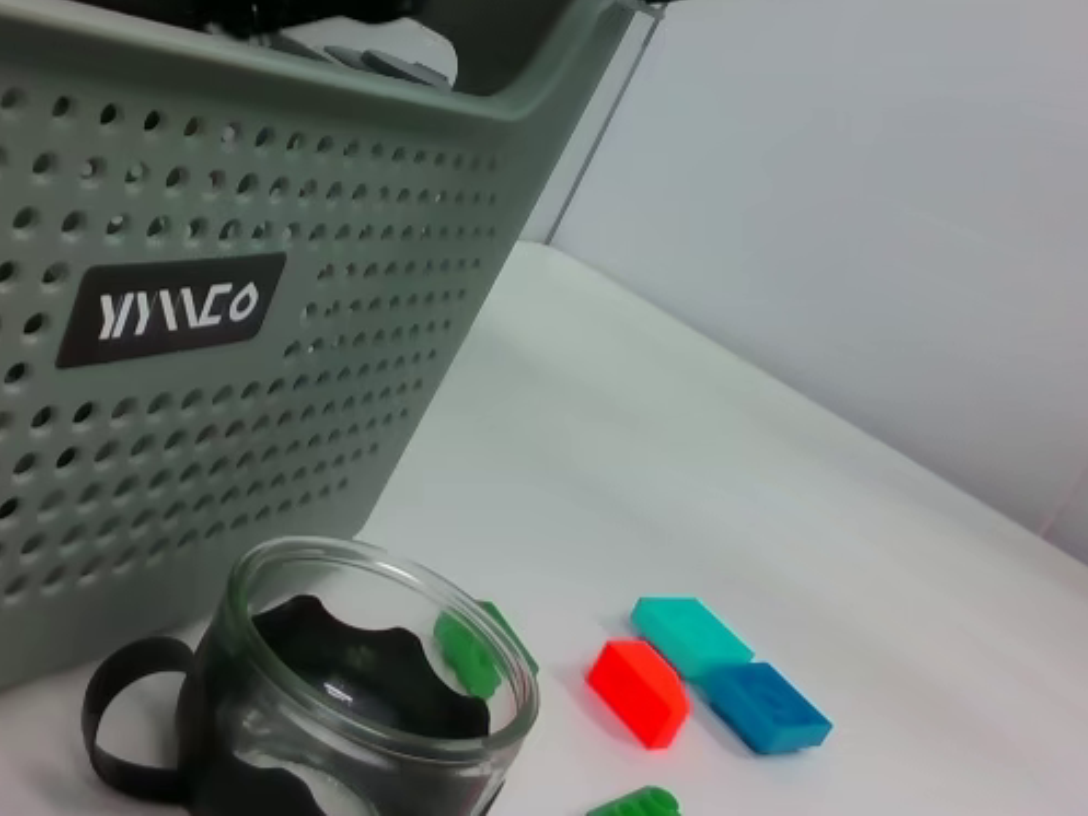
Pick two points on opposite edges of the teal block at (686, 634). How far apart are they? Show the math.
True size ~ 3.4 cm
Edge pixels: (647, 598), (721, 667)
Size in pixels = sqrt((721 - 647)**2 + (667 - 598)**2) = 101 px
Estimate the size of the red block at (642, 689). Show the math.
True size ~ 3.2 cm
Edge pixels: (604, 647), (677, 728)
Size in pixels = sqrt((677 - 604)**2 + (728 - 647)**2) = 109 px
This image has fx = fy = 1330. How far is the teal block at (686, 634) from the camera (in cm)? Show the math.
Distance from the camera = focal length * true size / size in pixels = 1330 * 3.4 / 101 = 44.8 cm
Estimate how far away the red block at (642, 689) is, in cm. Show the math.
Distance from the camera = focal length * true size / size in pixels = 1330 * 3.2 / 109 = 39.0 cm
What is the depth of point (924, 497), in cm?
80.3
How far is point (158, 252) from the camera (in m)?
0.252
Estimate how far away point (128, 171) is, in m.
0.235
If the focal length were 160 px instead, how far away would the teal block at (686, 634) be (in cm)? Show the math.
Distance from the camera = focal length * true size / size in pixels = 160 * 3.4 / 101 = 5.4 cm
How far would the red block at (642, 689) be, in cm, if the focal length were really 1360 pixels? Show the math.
Distance from the camera = focal length * true size / size in pixels = 1360 * 3.2 / 109 = 39.9 cm
